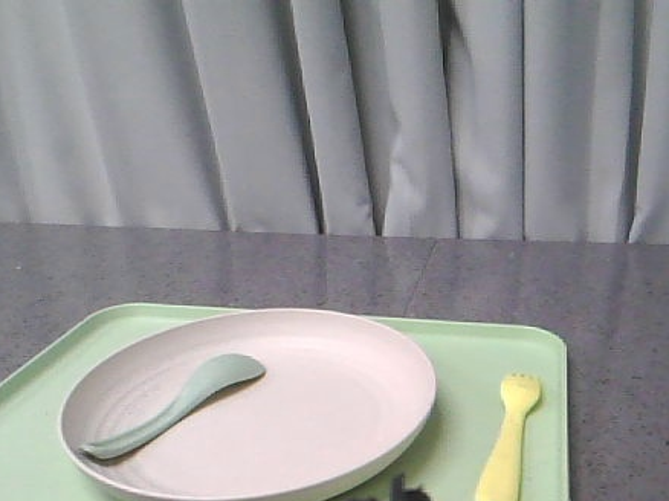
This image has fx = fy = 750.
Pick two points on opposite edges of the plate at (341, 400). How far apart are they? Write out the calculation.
Actual span ≈ 21.7 cm
Edge pixels: (60, 434), (433, 393)
Span in pixels = sqrt((433 - 60)^2 + (434 - 393)^2) = 375 px
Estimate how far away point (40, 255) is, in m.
0.80
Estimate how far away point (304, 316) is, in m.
0.56
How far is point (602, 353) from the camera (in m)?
0.55
